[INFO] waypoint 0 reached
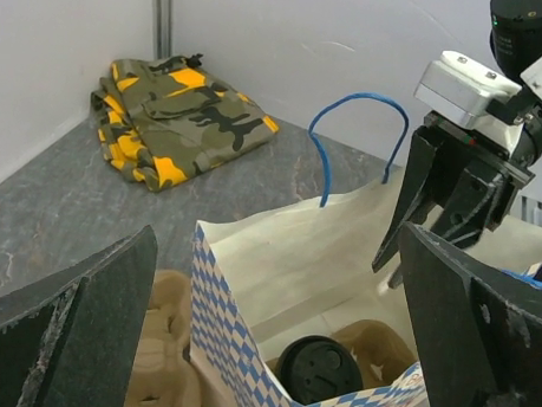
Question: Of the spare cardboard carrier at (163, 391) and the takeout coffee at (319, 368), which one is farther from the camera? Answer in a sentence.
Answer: The farther one is the spare cardboard carrier.

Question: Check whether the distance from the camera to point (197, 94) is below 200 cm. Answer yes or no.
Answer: Yes

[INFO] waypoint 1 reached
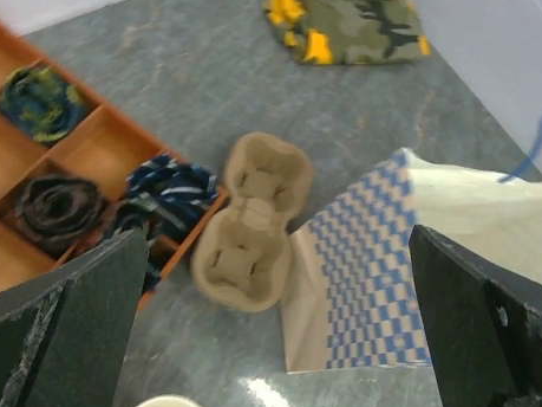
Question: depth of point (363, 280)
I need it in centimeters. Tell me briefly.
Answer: 39.4 cm.

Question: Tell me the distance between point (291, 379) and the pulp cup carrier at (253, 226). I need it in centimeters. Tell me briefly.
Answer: Roughly 18.0 cm in a straight line.

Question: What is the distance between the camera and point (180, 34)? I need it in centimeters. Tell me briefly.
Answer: 64.7 cm or so.

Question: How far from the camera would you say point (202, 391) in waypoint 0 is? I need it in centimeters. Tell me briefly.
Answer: Maybe 49.0 cm.

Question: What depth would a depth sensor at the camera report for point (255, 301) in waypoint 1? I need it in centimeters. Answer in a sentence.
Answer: The depth is 50.7 cm.

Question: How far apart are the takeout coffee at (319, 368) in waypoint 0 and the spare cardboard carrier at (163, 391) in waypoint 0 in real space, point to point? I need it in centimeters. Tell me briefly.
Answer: About 18.1 cm apart.

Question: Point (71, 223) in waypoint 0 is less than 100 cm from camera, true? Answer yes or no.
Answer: Yes

